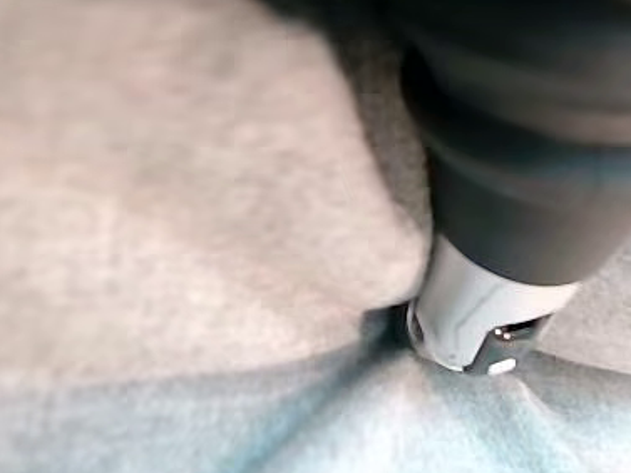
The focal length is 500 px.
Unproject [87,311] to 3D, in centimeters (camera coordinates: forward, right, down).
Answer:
(6.5, -2.8, 0.9)

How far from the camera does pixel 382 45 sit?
0.066 m

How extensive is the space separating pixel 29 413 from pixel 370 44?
63mm

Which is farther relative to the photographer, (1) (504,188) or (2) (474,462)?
(2) (474,462)

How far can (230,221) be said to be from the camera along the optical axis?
0.066 meters

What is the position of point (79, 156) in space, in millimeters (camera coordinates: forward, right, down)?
(59, -26, -9)

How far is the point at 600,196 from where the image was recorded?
5.8 centimetres

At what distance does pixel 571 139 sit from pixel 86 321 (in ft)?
0.205

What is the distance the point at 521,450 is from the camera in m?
0.089

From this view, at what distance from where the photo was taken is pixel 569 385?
0.094m

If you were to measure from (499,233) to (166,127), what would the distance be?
44 mm

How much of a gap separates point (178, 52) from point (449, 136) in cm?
3.3

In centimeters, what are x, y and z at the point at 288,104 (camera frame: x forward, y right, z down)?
(6.2, -0.3, -1.6)

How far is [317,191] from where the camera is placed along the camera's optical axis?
0.066 metres

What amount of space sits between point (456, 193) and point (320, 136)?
0.020 meters

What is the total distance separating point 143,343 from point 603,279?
6.8 centimetres

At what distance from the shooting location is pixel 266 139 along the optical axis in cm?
6.2

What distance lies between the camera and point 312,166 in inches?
2.54

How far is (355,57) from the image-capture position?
0.066 m

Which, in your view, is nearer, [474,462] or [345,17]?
[345,17]
